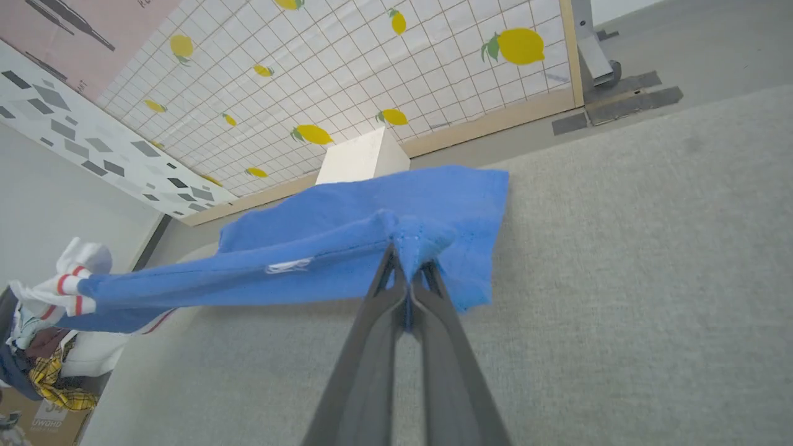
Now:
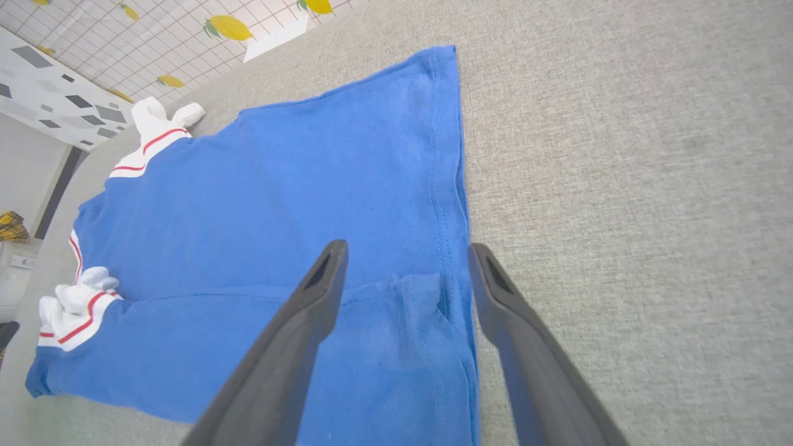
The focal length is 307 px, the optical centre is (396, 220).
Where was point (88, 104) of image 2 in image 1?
[184, 185]
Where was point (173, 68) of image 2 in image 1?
[260, 163]
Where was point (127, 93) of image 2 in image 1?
[218, 179]
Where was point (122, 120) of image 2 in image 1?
[211, 199]
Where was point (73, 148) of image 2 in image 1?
[165, 217]
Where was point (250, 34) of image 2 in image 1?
[330, 140]
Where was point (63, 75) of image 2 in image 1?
[168, 163]
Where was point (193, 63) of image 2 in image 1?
[277, 160]
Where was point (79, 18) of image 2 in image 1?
[187, 122]
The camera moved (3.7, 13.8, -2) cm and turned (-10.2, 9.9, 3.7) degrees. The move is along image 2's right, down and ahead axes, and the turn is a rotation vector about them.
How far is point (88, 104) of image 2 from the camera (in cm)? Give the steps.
In image 1: (184, 185)
Lens distortion: too large to triangulate
Depth ≈ 108.2 cm
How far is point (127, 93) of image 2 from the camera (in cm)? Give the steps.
In image 1: (218, 179)
Lens distortion: too large to triangulate
Depth ≈ 103.9 cm
